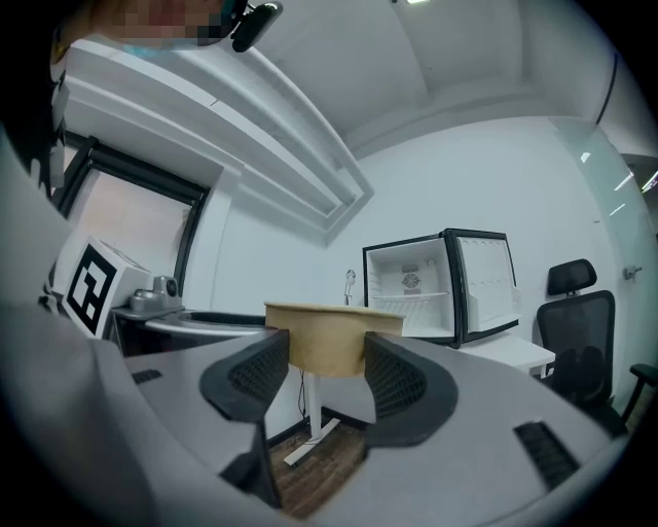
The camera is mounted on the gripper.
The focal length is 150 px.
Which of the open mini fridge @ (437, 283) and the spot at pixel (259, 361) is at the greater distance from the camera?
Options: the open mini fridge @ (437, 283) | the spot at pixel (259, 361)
the open mini fridge @ (437, 283)

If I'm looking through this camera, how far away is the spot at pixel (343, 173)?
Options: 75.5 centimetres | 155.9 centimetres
155.9 centimetres

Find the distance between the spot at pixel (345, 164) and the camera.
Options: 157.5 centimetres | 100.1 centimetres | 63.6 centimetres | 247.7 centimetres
100.1 centimetres

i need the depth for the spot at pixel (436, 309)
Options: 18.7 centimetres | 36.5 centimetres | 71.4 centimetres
71.4 centimetres

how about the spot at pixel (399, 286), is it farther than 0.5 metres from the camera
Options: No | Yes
Yes

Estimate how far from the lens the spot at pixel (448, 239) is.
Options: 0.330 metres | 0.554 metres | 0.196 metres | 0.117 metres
0.554 metres

